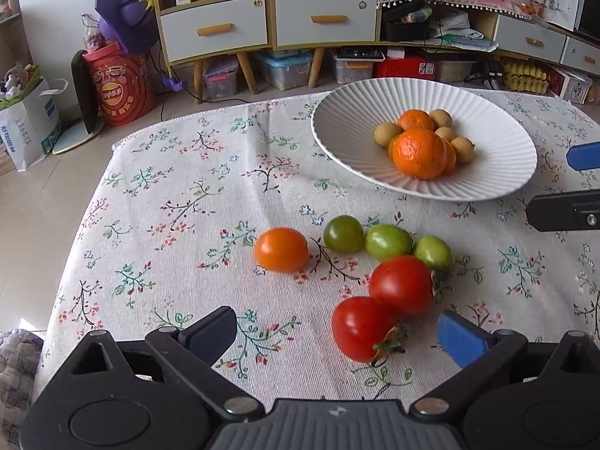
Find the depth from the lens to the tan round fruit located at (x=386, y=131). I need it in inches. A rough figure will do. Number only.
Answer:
11
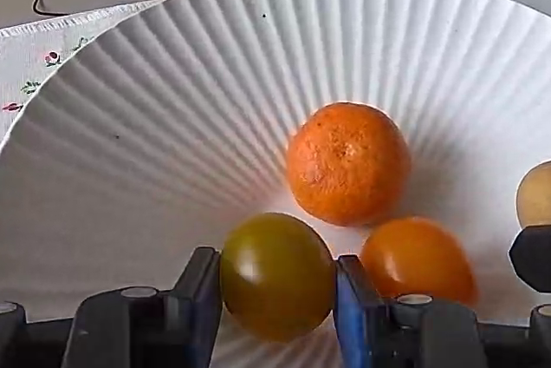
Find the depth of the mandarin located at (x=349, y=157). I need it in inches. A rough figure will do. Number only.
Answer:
7
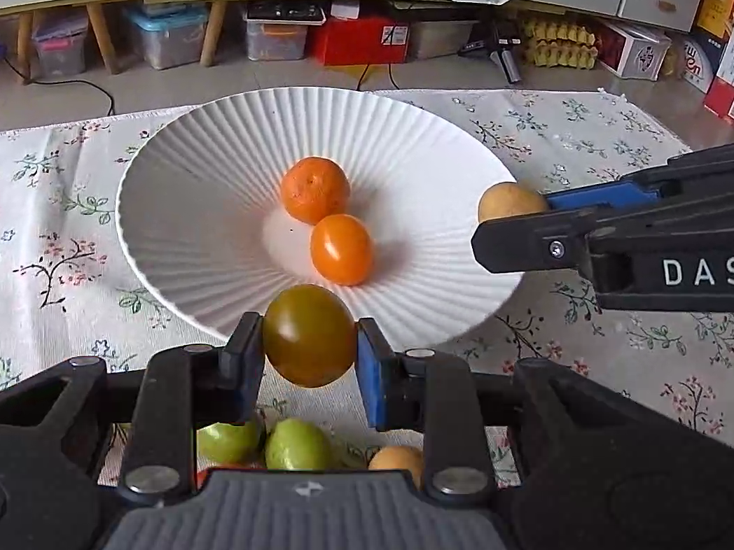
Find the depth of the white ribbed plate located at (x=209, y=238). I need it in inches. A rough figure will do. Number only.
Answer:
10
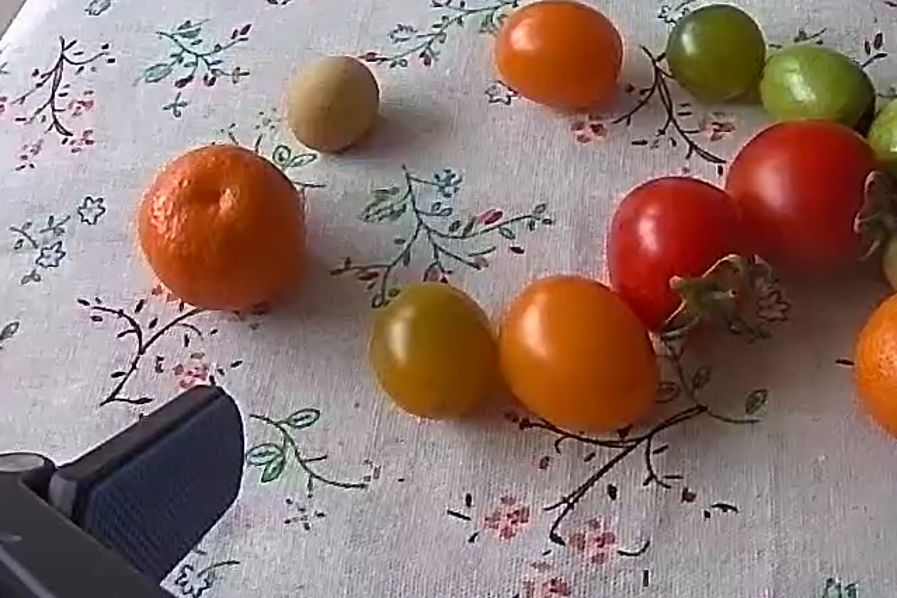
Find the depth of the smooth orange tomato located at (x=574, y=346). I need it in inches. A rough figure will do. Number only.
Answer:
9
